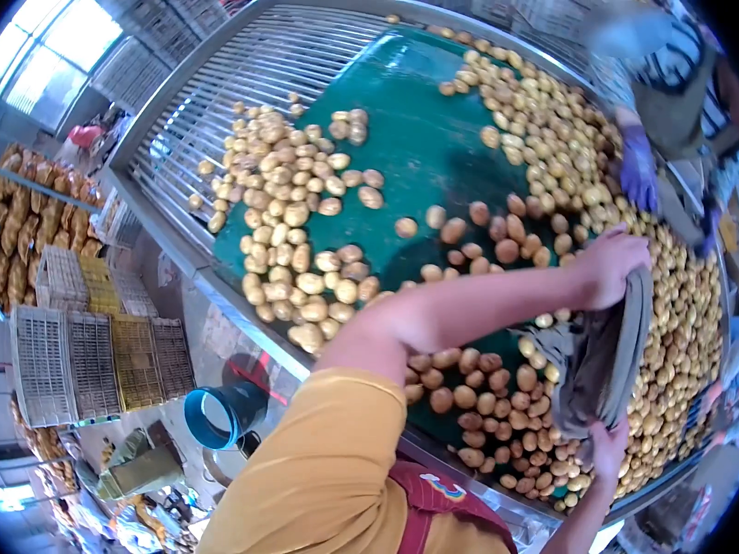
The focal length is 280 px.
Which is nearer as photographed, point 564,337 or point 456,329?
point 456,329

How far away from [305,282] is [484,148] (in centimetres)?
47.6

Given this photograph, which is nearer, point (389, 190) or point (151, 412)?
point (389, 190)

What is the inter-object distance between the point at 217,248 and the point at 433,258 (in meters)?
0.472

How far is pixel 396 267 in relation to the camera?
53.5 centimetres

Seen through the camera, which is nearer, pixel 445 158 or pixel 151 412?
pixel 445 158

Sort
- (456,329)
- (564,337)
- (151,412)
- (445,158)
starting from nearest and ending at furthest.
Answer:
1. (456,329)
2. (564,337)
3. (445,158)
4. (151,412)

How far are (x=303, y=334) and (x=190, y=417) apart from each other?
42.95 inches

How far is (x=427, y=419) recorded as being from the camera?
0.500 meters

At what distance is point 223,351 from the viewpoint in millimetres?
1368

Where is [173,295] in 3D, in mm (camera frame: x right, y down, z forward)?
(-1361, 120, 1629)

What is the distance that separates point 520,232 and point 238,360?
1433mm

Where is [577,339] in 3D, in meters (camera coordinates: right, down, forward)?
(0.398, 0.115, 0.423)

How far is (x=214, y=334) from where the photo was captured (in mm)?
1432

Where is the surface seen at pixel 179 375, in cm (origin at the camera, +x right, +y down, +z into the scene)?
(-113.9, 59.6, 135.3)

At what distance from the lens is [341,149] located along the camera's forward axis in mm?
575

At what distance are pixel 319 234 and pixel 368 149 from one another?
21.5 cm

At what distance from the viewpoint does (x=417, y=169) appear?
0.556m

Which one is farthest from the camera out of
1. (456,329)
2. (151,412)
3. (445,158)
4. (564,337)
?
(151,412)

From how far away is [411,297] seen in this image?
280 mm

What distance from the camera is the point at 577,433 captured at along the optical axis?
0.317 m

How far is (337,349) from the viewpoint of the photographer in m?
0.267

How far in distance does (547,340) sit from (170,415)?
2.184 m
